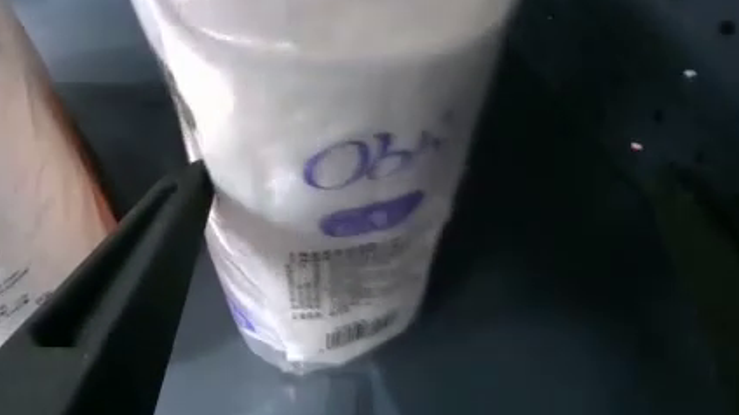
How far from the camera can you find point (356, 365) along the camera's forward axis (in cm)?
21.3

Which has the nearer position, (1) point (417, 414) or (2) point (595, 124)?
(1) point (417, 414)

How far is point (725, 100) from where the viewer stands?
218 millimetres

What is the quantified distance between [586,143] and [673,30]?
0.210 feet

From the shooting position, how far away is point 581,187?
261 millimetres

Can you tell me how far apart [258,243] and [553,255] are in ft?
0.500

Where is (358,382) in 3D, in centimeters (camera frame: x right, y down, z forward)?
(-0.4, 6.3, 21.0)

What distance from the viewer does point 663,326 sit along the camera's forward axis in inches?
9.01

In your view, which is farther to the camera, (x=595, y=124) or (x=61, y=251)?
(x=595, y=124)

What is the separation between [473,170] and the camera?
10.33 inches

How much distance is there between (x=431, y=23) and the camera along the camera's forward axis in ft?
0.279

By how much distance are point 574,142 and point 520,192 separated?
0.043 meters

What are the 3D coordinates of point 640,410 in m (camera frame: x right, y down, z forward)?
(0.099, 0.074, 0.212)

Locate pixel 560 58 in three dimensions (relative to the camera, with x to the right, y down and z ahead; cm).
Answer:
(9.3, -7.3, 28.0)

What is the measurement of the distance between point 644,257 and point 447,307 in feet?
0.293

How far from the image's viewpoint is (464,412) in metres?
0.207

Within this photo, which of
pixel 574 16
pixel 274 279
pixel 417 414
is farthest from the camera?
pixel 574 16

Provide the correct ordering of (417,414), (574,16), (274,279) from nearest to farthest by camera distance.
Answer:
1. (274,279)
2. (417,414)
3. (574,16)

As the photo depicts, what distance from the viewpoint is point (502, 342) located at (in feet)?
0.727

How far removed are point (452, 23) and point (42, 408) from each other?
2.92 inches

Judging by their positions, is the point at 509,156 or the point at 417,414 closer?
the point at 417,414

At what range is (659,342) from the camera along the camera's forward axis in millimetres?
225
